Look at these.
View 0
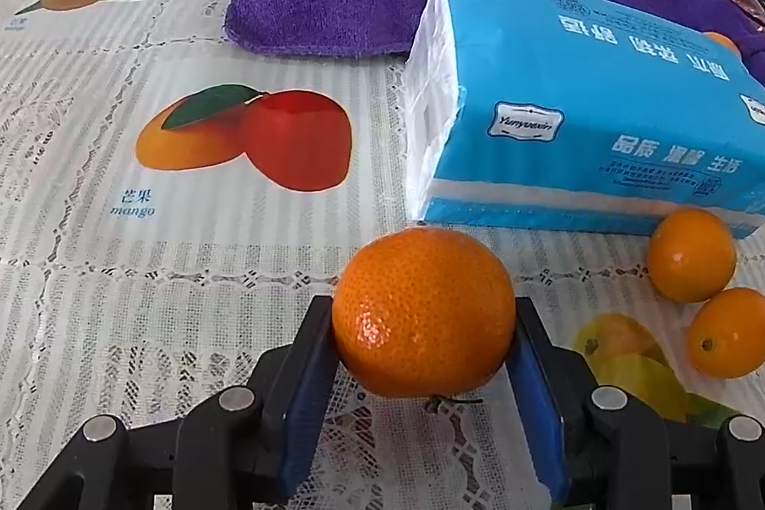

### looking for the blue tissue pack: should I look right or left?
Right

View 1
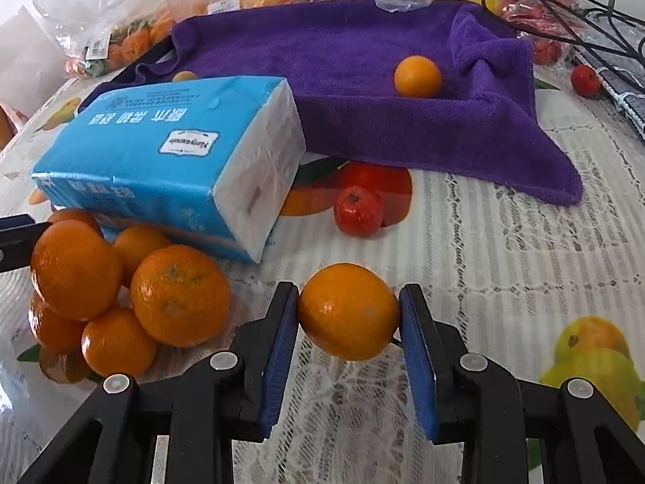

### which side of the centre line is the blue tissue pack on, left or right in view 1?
Left

